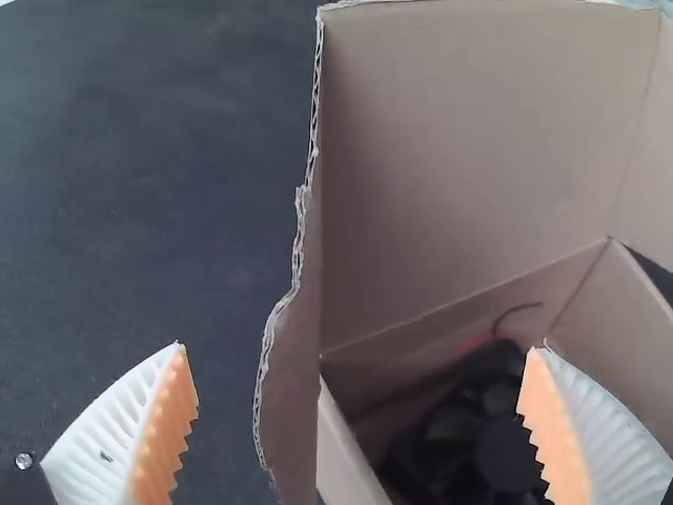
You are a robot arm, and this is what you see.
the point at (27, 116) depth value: 15.7 inches
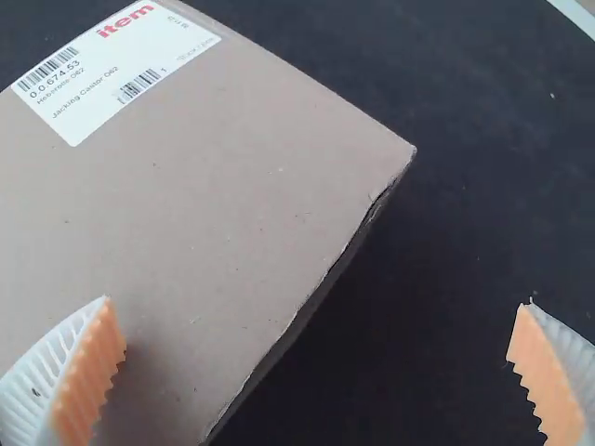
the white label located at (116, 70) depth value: 7.2 inches
